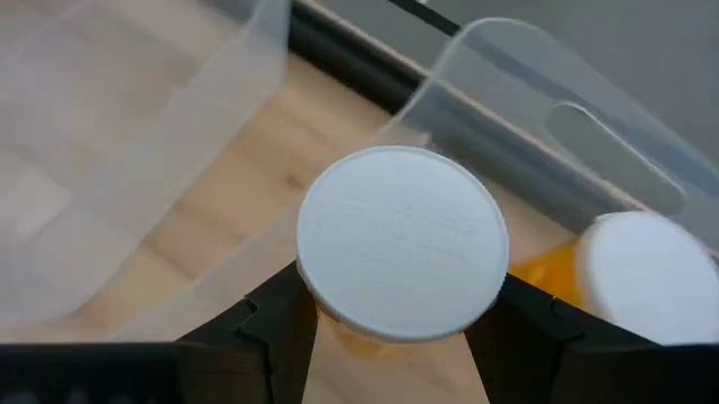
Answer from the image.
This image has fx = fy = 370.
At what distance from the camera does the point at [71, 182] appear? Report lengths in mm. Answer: 173 millimetres
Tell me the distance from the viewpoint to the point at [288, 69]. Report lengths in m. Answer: 0.209 metres
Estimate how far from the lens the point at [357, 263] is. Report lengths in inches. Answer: 3.0 inches
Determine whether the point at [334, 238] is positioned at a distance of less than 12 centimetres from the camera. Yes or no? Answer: Yes
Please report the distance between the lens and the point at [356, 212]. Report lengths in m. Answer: 0.081 metres
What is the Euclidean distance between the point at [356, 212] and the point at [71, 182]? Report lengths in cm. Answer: 16.5 centimetres
